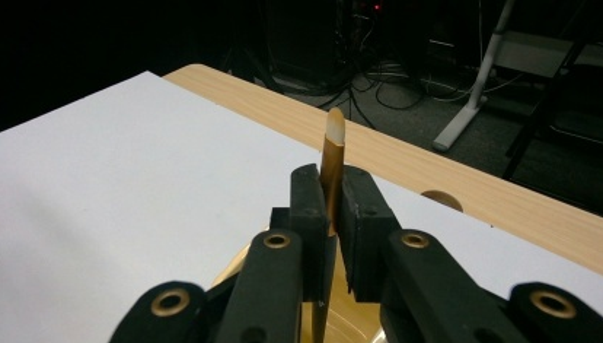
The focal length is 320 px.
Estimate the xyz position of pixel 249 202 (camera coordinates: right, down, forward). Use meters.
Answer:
(-0.055, 0.033, 0.341)

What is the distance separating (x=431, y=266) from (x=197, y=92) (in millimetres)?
571

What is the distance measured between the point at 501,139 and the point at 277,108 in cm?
129.2

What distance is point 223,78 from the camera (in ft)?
1.98

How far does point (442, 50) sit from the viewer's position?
192.4cm

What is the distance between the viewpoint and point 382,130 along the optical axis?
1.50 meters

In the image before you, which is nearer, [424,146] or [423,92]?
[424,146]

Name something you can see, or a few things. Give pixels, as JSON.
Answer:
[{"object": "thin stick", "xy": [331, 158]}]

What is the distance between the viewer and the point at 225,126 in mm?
447

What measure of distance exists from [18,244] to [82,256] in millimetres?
75

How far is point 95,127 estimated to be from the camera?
1.509 ft

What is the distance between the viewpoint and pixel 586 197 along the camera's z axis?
1.16m

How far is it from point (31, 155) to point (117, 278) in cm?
26.6

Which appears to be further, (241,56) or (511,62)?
(241,56)

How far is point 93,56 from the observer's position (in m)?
1.15

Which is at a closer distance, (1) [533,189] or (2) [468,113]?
(1) [533,189]

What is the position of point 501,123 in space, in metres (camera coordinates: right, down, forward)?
(0.946, -0.227, 1.487)

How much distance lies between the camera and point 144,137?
1.433 feet
